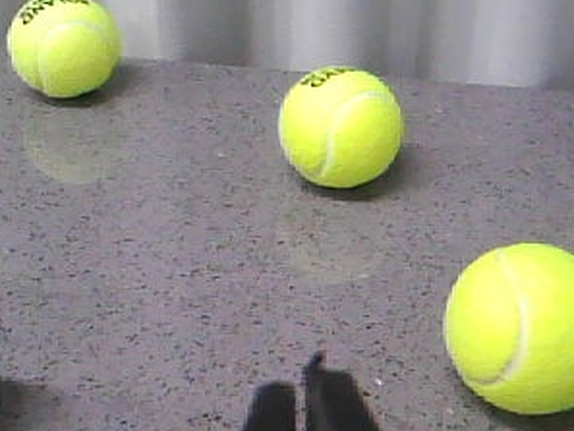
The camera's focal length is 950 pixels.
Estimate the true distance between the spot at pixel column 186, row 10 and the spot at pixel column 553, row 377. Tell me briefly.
I'd say 40.8 centimeters.
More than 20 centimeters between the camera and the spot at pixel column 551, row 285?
yes
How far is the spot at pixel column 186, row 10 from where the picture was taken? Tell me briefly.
About 66.5 centimeters.
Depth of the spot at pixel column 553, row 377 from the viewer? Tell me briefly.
35.6 centimeters from the camera.
